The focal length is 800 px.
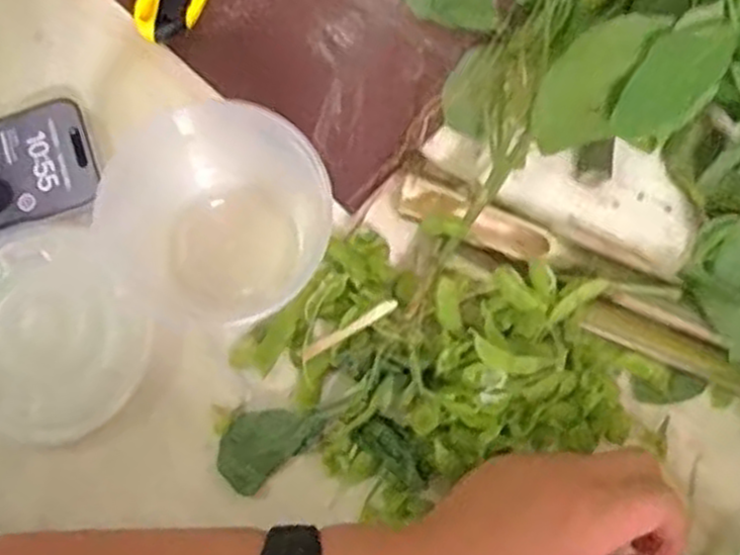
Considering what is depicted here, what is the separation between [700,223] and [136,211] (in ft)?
1.021

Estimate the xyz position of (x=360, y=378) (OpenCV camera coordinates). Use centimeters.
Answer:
(-0.5, 5.4, 43.0)

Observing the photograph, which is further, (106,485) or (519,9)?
(519,9)

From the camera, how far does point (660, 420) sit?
1.459 ft

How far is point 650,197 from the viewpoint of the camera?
473mm

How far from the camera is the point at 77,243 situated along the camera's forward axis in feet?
1.439

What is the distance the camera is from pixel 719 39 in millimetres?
415

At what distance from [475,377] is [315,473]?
9.8 cm

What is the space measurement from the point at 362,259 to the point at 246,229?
6.7cm

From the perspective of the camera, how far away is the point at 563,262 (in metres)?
0.437

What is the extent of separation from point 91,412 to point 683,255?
338 millimetres

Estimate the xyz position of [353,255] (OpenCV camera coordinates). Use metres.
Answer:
(-0.009, -0.012, 0.444)

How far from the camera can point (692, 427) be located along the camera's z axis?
1.461 feet

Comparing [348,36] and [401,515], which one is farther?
[348,36]

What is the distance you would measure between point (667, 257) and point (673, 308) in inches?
1.55

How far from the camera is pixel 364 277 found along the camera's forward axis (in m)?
0.442

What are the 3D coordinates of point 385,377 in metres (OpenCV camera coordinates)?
(0.008, 0.053, 0.434)

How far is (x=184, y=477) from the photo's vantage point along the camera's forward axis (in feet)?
1.396

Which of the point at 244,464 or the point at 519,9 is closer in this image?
the point at 244,464

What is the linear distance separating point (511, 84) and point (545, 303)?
0.127 meters

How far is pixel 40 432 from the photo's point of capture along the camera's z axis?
1.381ft
